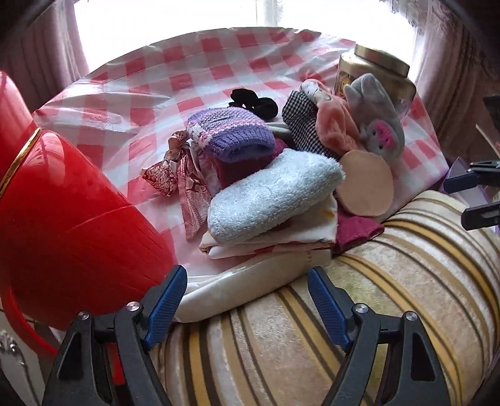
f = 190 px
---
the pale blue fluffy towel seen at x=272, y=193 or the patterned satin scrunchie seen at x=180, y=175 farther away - The patterned satin scrunchie.
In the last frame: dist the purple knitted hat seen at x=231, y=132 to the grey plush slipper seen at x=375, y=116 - 7.4 in.
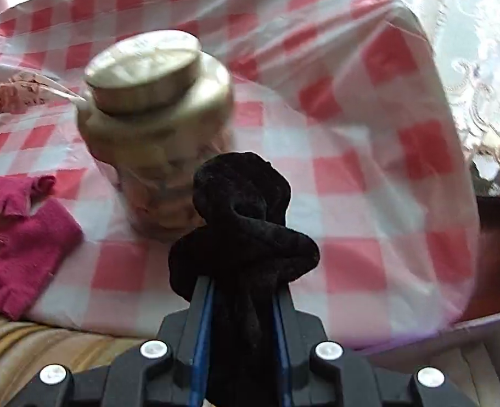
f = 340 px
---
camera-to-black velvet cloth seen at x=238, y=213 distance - 4.5 in.
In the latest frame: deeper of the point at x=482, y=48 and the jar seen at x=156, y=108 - The point at x=482, y=48.
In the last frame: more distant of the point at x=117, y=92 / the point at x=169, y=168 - The point at x=169, y=168.
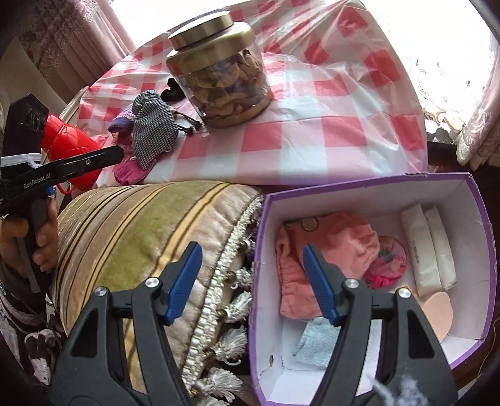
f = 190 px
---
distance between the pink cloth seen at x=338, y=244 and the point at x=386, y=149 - 5.3 in.
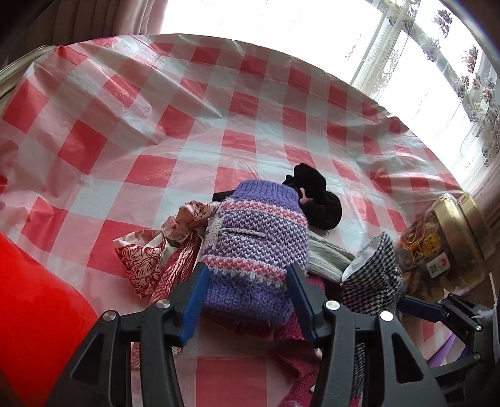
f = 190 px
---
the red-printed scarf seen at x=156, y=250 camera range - 5.4 in.
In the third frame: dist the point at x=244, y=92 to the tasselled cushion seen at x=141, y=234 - 9.1 in.
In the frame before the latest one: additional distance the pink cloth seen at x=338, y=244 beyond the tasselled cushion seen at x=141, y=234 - 2.4 in.
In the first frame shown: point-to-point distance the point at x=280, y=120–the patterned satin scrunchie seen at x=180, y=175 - 8.0 in.
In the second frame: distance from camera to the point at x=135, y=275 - 12.2 in.
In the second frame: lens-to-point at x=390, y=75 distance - 12.5 in.
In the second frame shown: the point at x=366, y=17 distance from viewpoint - 13.3 in.
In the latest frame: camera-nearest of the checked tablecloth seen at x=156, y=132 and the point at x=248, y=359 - The point at x=248, y=359.
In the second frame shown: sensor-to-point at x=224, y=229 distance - 4.3 in.
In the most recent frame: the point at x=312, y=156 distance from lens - 13.6 in.
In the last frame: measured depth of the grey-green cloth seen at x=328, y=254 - 6.6 in.
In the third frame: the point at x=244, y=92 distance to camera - 10.1 in.
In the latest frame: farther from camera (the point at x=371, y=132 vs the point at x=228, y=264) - The point at x=371, y=132.
